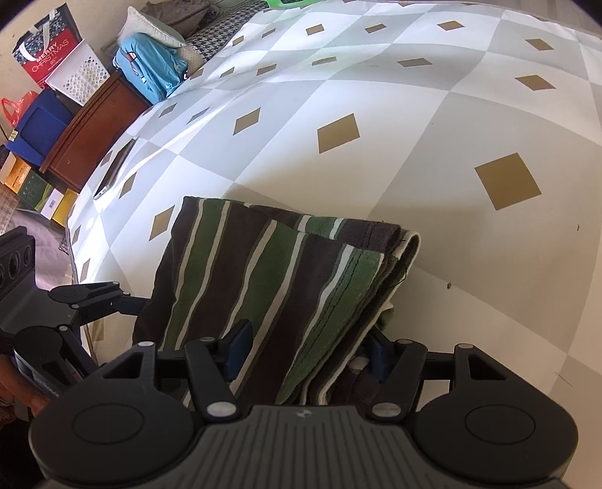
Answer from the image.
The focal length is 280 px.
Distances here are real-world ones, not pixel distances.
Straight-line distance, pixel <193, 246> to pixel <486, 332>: 227 millimetres.
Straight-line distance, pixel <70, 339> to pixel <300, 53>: 644 millimetres.
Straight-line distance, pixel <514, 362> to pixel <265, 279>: 156 millimetres.
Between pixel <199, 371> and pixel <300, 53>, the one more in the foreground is pixel <199, 371>.
